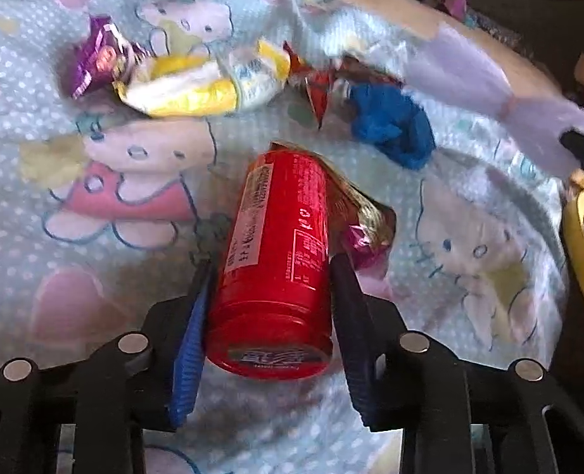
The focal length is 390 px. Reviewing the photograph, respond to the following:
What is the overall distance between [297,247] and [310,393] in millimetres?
45

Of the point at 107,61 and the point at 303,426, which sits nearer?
the point at 303,426

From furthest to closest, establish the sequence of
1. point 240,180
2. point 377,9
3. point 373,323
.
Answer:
point 377,9 → point 240,180 → point 373,323

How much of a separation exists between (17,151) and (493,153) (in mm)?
355

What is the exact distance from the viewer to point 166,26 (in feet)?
0.814

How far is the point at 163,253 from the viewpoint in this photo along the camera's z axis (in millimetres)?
134

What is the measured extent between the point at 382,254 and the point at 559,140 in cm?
17.0

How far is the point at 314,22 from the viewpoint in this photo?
334 mm

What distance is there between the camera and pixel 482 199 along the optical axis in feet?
0.860

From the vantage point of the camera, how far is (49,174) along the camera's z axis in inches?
5.31

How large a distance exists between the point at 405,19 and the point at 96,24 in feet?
2.309

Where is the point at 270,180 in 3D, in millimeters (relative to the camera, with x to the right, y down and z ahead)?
(-7, -20, 134)

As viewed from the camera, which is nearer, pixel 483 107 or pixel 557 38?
pixel 483 107

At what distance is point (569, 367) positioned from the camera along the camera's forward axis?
229mm

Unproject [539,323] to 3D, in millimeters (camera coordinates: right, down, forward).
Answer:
(158, 61, 210)

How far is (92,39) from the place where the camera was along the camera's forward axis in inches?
6.70

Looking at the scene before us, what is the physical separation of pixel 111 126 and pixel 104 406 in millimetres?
148

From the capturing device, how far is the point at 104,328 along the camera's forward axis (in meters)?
0.104

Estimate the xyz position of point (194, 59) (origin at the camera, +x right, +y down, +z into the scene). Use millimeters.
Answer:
(-55, -100, 200)

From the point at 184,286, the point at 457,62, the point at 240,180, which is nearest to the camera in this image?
the point at 184,286

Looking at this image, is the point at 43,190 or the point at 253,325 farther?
the point at 43,190

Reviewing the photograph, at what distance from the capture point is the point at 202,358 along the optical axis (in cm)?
9.5

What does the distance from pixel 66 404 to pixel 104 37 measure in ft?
0.624
